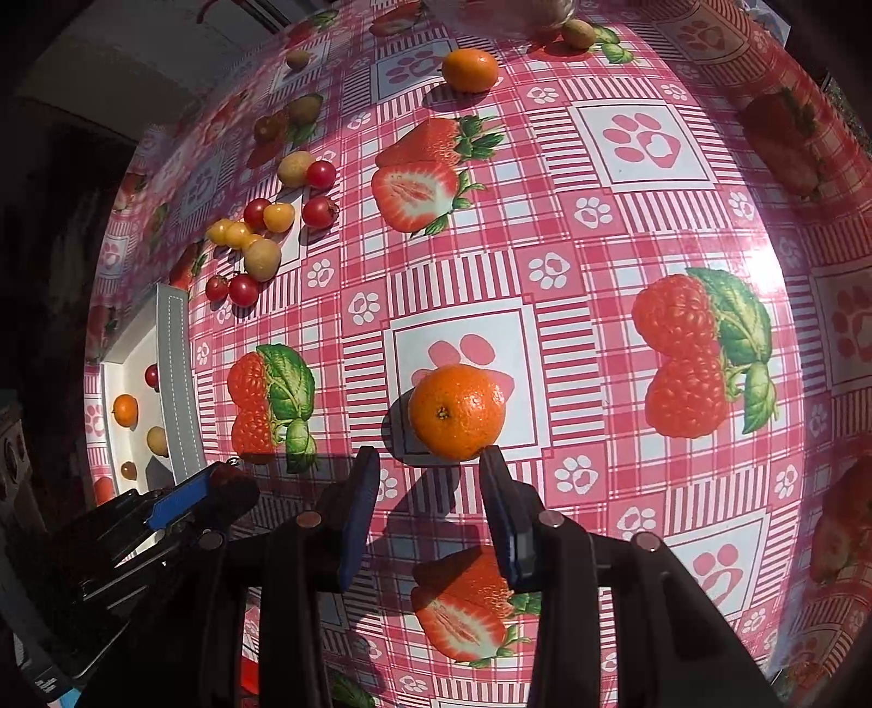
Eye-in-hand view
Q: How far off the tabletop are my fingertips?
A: 29 mm.
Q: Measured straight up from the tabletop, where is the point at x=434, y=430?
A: 37 mm.
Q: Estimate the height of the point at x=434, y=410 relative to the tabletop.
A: 39 mm.
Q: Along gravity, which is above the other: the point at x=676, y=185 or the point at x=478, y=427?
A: The point at x=478, y=427.
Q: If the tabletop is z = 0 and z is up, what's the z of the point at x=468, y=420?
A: 38 mm.
